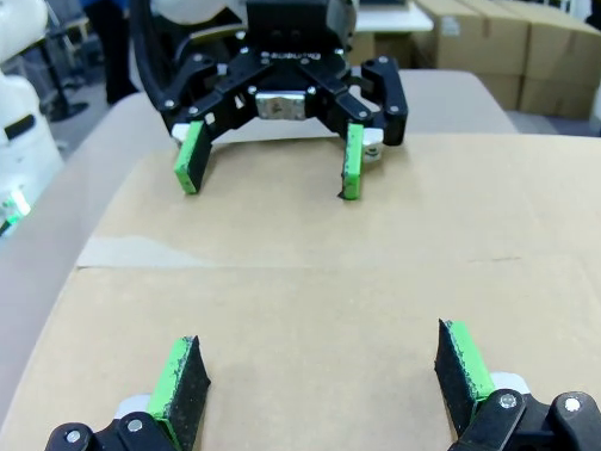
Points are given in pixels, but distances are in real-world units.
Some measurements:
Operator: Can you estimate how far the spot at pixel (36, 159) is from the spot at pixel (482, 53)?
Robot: It's about 226.1 cm.
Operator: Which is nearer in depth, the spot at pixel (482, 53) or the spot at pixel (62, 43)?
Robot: The spot at pixel (482, 53) is the nearer one.
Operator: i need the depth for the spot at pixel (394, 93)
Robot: The camera is 27.6 cm from the spot at pixel (394, 93).
